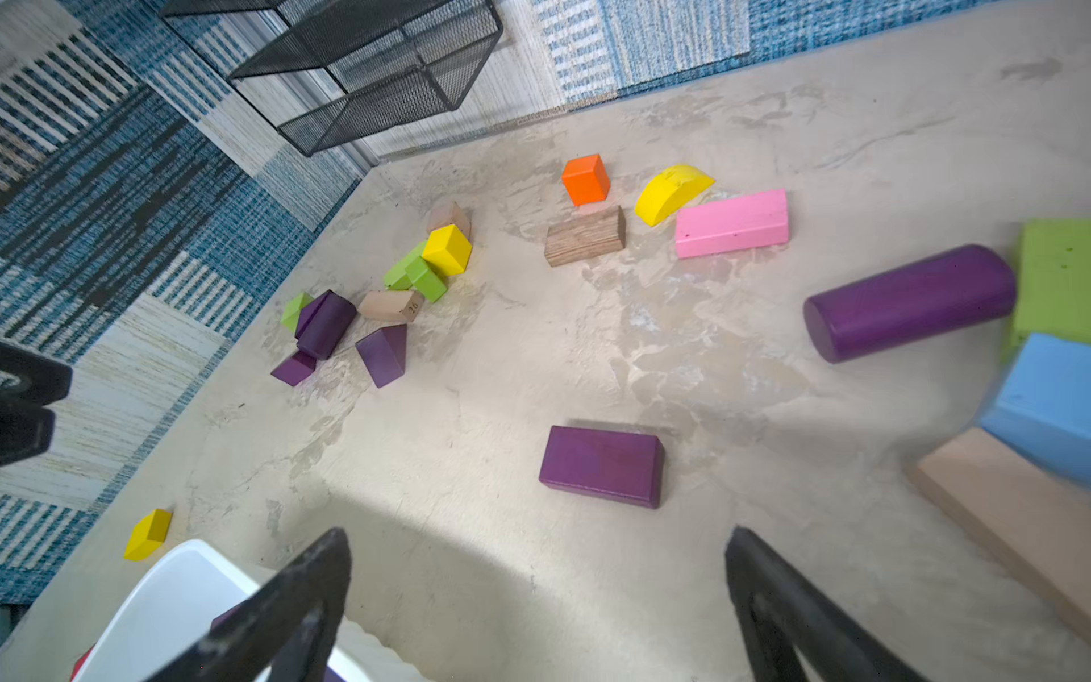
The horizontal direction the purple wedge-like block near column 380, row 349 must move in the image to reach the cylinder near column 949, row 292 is right.
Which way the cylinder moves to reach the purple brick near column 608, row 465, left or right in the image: left.
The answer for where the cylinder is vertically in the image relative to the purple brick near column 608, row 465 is up.
